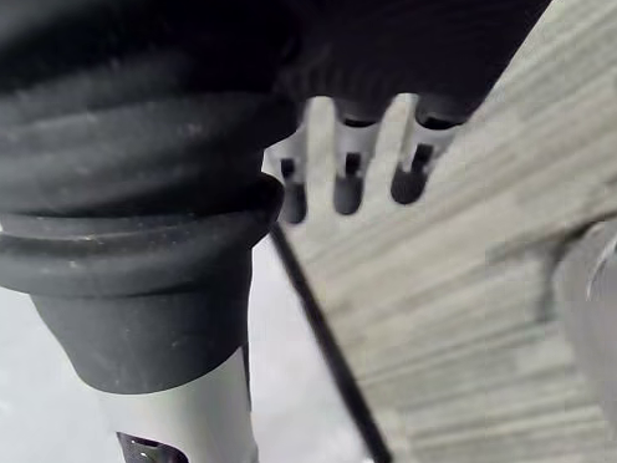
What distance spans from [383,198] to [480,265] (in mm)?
192

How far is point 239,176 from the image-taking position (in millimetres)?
59

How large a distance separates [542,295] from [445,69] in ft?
1.79

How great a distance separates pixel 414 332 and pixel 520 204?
266mm

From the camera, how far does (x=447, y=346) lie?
24.01 inches

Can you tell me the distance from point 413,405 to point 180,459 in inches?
26.69

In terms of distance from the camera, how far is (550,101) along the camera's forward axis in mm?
503

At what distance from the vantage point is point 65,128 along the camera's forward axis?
0.162 ft

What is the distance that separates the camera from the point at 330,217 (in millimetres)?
722

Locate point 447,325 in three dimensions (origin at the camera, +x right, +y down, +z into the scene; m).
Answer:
(0.228, 0.155, 0.607)

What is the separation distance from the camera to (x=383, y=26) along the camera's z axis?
70 millimetres

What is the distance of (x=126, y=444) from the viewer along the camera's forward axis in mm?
69

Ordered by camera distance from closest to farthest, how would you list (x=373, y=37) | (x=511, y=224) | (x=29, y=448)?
(x=373, y=37) → (x=29, y=448) → (x=511, y=224)

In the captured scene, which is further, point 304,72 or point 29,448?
point 29,448

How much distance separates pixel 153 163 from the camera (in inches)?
1.99

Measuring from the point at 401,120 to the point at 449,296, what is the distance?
0.30m

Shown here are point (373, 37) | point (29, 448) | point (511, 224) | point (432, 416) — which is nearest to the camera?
point (373, 37)

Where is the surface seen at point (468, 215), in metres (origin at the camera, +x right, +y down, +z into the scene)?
(0.244, -0.023, 0.575)

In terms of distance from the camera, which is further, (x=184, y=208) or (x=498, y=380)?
(x=498, y=380)

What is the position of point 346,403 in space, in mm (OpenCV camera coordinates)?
(69, 316, 671)

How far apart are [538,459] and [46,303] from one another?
0.70 metres

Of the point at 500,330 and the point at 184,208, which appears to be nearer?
the point at 184,208

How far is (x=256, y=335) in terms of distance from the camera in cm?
60.3
